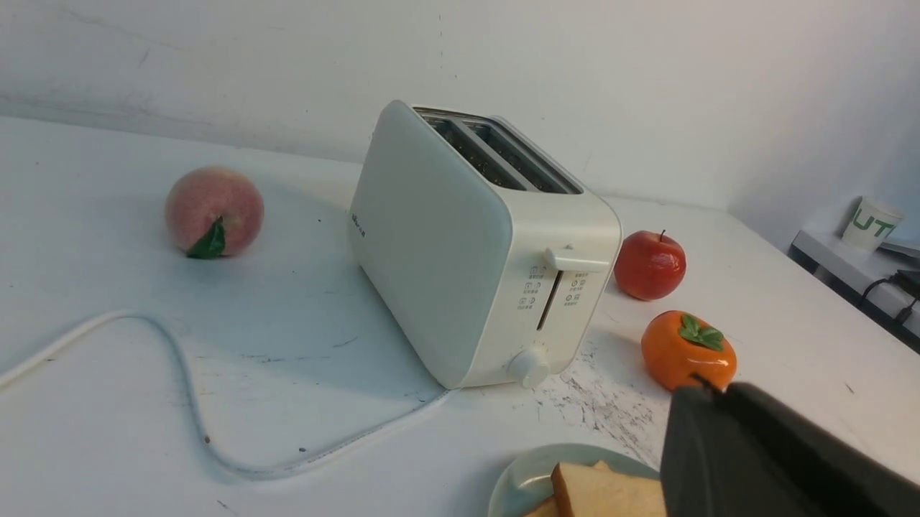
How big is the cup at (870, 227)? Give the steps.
True size ≈ 8.5 cm
Opposite edges: (860, 249), (882, 205)
Size in the image = √((882 - 860)² + (249 - 205)²) = 49 px
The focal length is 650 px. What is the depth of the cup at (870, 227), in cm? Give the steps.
Depth = focal length × true size / size in the image = 650 × 8.5 / 49 = 112.8 cm
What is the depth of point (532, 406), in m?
0.502
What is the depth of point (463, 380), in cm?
46.5
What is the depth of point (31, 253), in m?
0.456
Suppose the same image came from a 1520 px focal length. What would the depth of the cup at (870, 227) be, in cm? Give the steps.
Depth = focal length × true size / size in the image = 1520 × 8.5 / 49 = 263.7 cm
